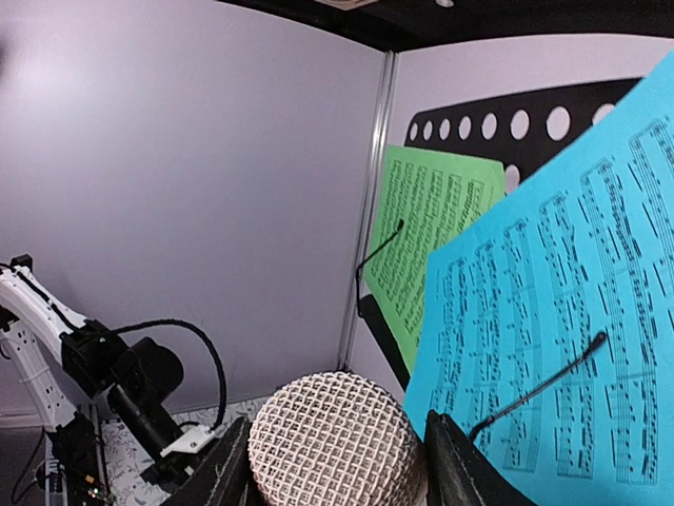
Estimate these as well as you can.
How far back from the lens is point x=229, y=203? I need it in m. 0.767 meters
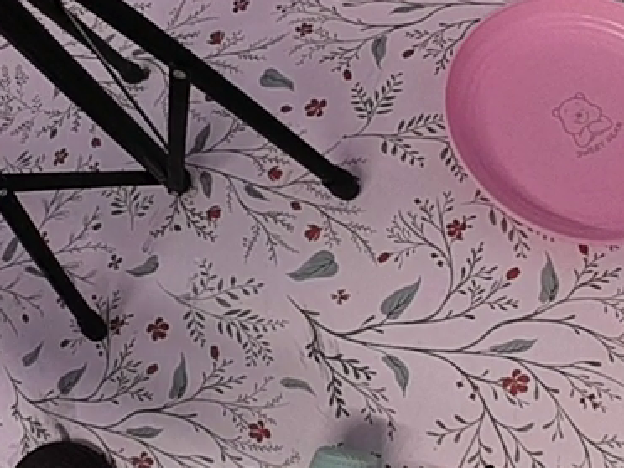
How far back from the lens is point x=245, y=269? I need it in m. 0.392 meters
